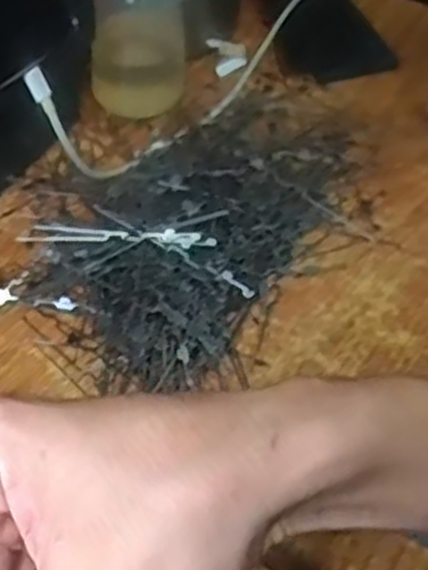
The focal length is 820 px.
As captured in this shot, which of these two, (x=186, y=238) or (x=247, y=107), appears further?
(x=247, y=107)

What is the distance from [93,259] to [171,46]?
0.175 m

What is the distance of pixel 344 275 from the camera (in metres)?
0.474

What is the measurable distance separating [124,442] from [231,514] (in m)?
0.034

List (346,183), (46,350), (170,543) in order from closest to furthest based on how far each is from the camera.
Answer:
(170,543), (46,350), (346,183)

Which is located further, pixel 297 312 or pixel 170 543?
pixel 297 312

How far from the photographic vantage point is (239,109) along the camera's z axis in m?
0.553

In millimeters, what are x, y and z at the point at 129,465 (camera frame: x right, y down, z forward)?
(-23, 48, 224)

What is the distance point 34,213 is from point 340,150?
0.666 ft

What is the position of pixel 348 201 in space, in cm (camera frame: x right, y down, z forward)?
(8.2, -5.1, 50.9)

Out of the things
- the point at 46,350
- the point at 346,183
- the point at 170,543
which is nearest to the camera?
the point at 170,543

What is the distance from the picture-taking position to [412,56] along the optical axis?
23.01 inches

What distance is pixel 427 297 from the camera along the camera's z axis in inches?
18.50

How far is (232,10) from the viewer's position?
2.002ft

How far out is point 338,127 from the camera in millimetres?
553

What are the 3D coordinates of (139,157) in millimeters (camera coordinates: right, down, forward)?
(-46, -79, 503)

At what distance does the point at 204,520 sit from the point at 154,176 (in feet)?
1.035

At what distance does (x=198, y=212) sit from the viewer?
1.583ft

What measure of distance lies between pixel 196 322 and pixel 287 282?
0.203ft

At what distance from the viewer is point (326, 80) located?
22.92 inches

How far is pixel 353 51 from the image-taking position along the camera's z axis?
0.590 metres

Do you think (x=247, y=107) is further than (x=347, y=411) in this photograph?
Yes

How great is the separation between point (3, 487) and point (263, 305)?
9.63 inches
